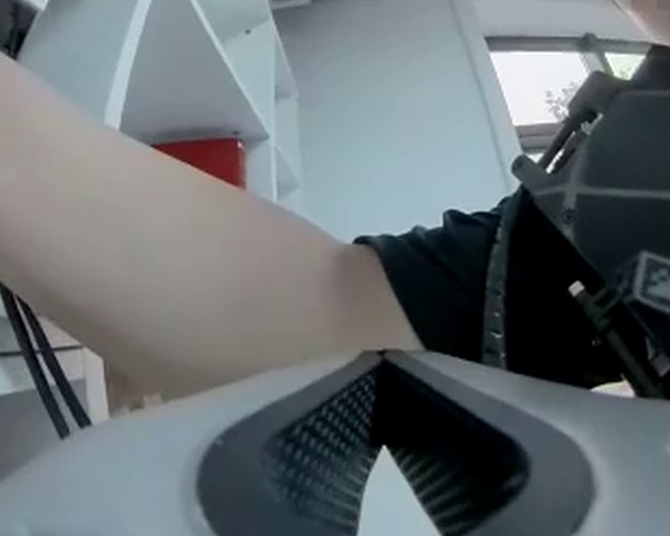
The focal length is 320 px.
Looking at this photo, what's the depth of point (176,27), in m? about 0.29 meters
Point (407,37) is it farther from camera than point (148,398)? yes
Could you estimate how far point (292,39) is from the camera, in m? about 1.26 meters
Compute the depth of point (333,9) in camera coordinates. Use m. about 1.26 meters
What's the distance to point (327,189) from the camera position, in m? about 1.18 meters
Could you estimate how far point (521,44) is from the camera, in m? about 1.45 meters
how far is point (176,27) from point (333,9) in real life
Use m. about 1.39 meters
